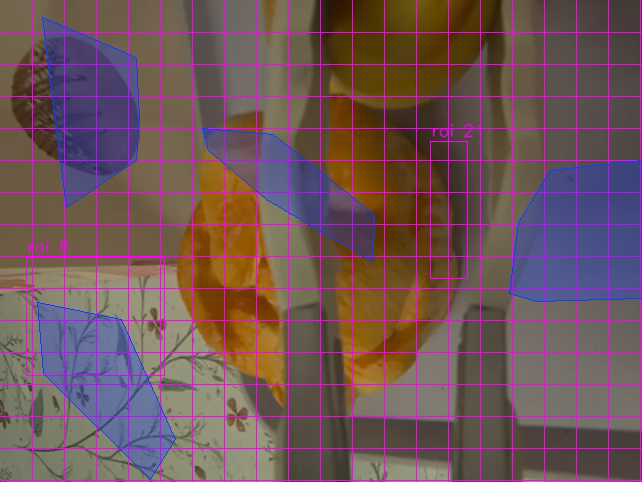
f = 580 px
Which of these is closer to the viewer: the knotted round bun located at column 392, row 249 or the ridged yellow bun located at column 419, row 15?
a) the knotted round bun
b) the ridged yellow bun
b)
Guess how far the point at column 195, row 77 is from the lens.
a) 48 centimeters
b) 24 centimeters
b)
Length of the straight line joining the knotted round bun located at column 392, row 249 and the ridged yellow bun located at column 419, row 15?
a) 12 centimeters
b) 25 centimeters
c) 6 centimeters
c)
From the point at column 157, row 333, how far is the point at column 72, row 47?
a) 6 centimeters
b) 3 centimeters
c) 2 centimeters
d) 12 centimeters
d)
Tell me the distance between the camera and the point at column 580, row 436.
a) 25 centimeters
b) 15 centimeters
b)
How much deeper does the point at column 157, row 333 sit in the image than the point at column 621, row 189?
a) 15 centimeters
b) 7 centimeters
a)
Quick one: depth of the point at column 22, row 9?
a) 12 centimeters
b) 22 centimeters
b)
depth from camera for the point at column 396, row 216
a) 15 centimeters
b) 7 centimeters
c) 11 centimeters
a)
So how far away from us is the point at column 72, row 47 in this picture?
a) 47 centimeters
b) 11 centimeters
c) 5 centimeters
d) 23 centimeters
d)
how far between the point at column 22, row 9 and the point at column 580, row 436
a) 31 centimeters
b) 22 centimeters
b)
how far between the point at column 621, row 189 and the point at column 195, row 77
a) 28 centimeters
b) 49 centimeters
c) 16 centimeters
c)
